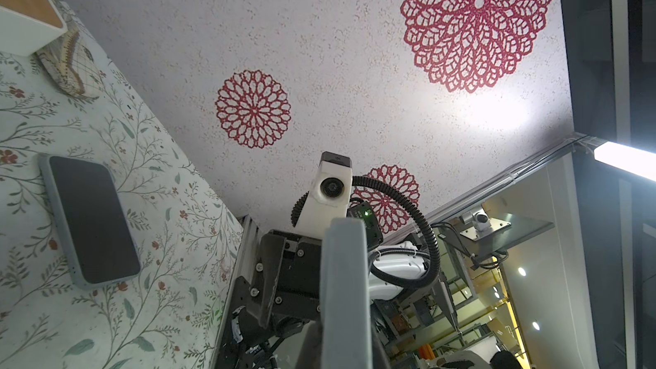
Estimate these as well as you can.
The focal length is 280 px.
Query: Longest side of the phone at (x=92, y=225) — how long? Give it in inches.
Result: Around 5.9 inches, longest side.
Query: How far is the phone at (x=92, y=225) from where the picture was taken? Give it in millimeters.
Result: Approximately 317 millimeters.
